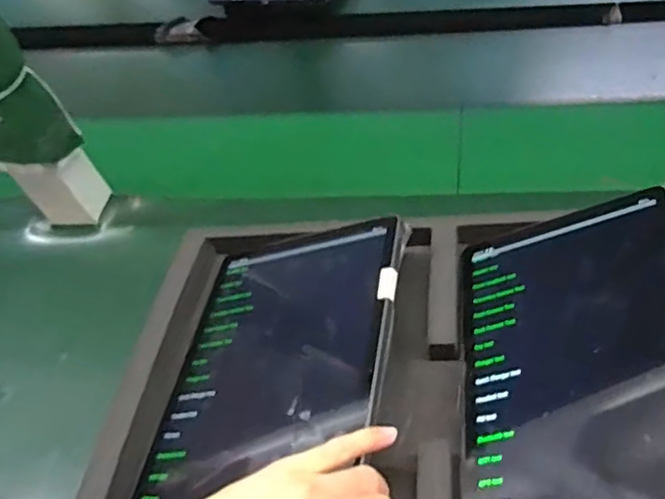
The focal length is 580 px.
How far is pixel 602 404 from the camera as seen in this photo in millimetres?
320

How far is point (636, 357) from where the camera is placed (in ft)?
1.060

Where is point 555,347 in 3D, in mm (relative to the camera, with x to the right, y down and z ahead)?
(146, 64, 361)

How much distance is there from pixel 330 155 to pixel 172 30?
1.176 ft

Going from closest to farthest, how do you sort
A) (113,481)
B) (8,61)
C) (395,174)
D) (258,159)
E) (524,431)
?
(524,431), (113,481), (8,61), (395,174), (258,159)

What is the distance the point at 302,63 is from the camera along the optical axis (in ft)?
3.208

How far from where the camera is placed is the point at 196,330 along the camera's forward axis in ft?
1.611

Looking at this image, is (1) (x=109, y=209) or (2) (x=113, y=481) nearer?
(2) (x=113, y=481)

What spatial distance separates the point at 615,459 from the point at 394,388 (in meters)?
0.167

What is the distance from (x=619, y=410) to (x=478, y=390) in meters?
0.095

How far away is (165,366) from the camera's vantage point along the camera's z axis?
18.28 inches

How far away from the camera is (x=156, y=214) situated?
59.1 centimetres

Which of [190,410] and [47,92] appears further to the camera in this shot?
[47,92]

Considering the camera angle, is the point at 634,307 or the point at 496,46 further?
the point at 496,46

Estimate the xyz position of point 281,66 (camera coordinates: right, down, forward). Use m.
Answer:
(-0.071, -0.301, 0.974)

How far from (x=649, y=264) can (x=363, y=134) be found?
33.7 centimetres

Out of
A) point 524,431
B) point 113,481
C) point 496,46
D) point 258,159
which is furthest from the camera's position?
point 496,46

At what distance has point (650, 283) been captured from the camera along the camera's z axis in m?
0.342

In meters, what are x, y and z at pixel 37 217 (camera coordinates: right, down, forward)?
(-0.259, -0.033, 0.611)

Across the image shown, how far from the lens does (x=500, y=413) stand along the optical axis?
1.184 feet

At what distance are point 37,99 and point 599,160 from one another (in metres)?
0.473

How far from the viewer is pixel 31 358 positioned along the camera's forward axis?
537mm

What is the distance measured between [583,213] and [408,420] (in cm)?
19.9
